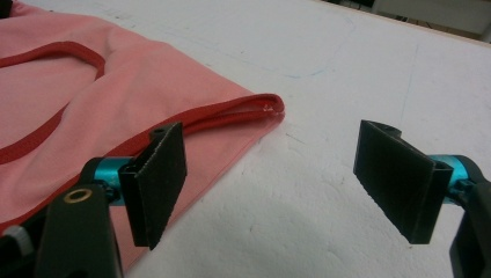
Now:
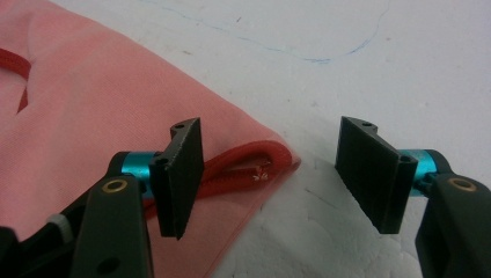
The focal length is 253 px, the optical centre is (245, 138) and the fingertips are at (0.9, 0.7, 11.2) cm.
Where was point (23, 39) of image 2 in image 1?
[101, 41]
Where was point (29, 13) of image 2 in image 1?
[109, 26]
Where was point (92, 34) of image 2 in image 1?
[151, 42]
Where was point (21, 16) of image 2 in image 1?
[102, 28]
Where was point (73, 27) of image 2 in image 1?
[139, 38]
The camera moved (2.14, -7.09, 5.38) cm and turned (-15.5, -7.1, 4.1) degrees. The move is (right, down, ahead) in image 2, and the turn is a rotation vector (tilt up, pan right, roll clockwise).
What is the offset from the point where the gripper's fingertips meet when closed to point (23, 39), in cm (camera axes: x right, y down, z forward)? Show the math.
Same point in image 1: (101, 41)
Lens distortion: small
With the camera's turn undone = (101, 41) rotated by (15.5, 7.1, -4.1) degrees = (113, -27)
Parallax in x = 113 - 23 = 90 px
Pixels from centre = 113 - 245 = -132 px
Depth = (focal length · move right - pixels from centre · move ahead) / parallax = (253 · 2.14 - (-132) · 5.38) / 90 = (541.42 - (-710.16)) / 90 = 1251.58 / 90 = 13.9 cm
Right of the camera = (x - centre x) · depth / focal length = (23 - 245) · 13.9 / 253 = -12.2 cm
Down from the camera = (y - centre y) · depth / focal length = (39 - 138) · 13.9 / 253 = -5.4 cm
Offset = (right, down, depth) - fingertips = (-12.2, -5.4, 13.9) - (0.9, 0.7, 11.2) = (-13.1, -6.1, 2.7) cm
Between the fingers? no
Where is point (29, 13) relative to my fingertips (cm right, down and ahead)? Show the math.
Same point in image 1: (109, 26)
Lens distortion: small
With the camera's turn undone = (109, 26) rotated by (15.5, 7.1, -4.1) degrees = (118, -47)
Parallax in x = 118 - 29 = 89 px
Pixels from centre = 118 - 245 = -127 px
Depth = (focal length · move right - pixels from centre · move ahead) / parallax = (253 · 2.14 - (-127) · 5.38) / 89 = (541.42 - (-683.26)) / 89 = 1224.68 / 89 = 13.8 cm
Right of the camera ≈ -11.9 cm
Down from the camera ≈ -7.0 cm
Offset = (right, down, depth) - fingertips = (-11.9, -7.0, 13.8) - (0.9, 0.7, 11.2) = (-12.8, -7.7, 2.6) cm
Between the fingers? no
